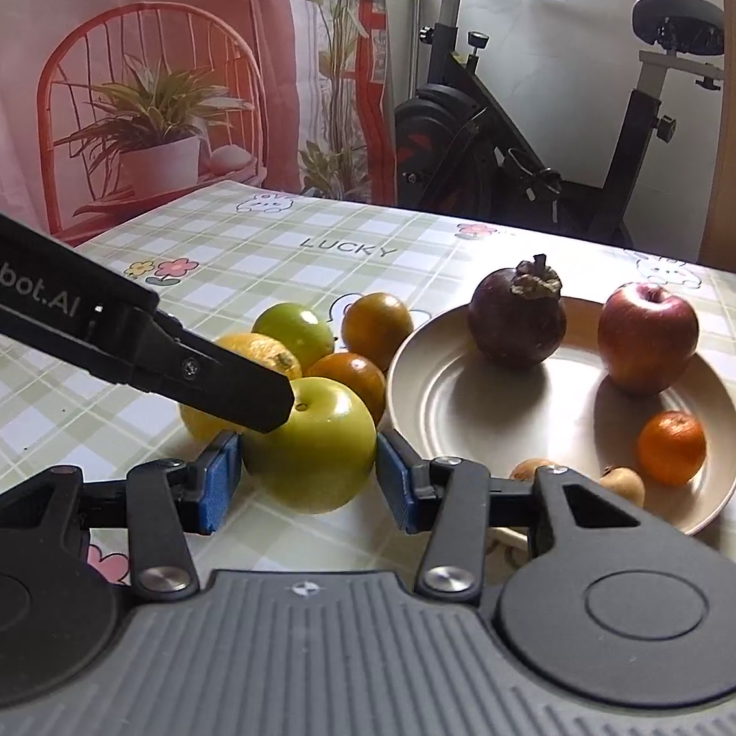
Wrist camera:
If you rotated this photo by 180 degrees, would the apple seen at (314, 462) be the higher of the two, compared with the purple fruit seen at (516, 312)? yes
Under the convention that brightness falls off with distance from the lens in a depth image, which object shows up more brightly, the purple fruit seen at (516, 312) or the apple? the apple
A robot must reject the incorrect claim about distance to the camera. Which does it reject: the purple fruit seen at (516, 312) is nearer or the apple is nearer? the purple fruit is nearer
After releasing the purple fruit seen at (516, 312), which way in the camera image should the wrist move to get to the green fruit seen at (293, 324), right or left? left
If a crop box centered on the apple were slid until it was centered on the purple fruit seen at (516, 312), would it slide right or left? right
